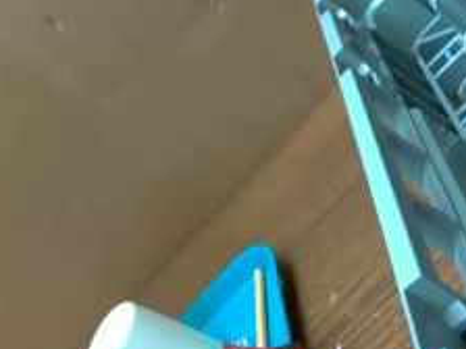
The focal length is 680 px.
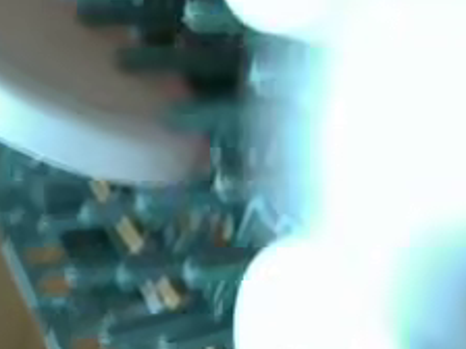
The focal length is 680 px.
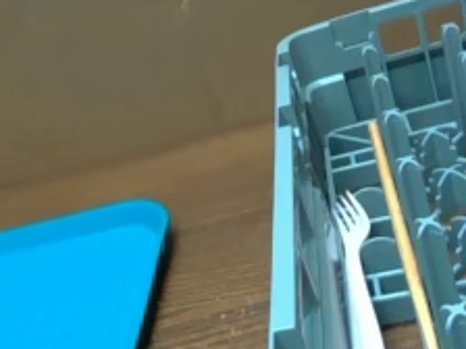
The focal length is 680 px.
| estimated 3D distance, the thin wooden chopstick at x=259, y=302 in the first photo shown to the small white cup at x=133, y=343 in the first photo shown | 0.091 metres. |
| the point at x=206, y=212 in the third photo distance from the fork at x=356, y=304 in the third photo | 0.222 metres. |
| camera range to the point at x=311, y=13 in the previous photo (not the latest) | 0.198 metres. |
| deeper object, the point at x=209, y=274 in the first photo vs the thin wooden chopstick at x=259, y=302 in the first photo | The point at x=209, y=274 in the first photo. |
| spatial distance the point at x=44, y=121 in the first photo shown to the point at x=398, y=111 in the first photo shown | 0.391 metres. |
